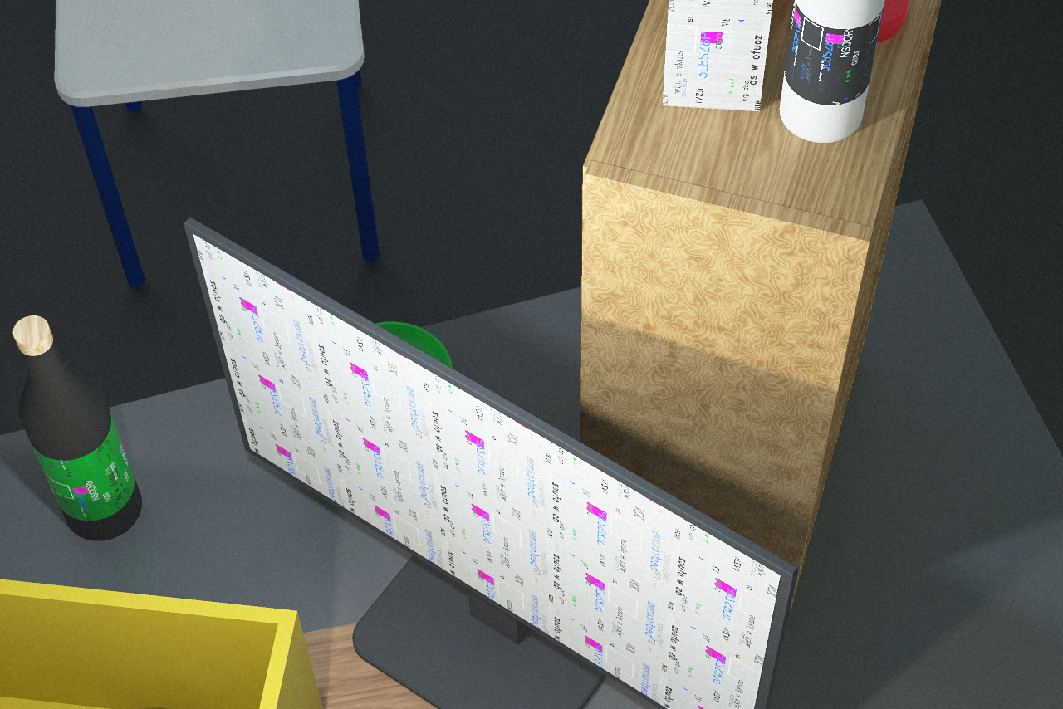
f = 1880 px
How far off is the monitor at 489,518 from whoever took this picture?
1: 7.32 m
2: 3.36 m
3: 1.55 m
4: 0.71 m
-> 3
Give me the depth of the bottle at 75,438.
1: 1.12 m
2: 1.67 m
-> 2
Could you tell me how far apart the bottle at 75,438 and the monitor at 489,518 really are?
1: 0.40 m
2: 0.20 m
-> 1
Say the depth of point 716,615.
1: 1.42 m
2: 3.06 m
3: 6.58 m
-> 1
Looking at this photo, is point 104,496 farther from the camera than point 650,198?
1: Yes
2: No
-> 1
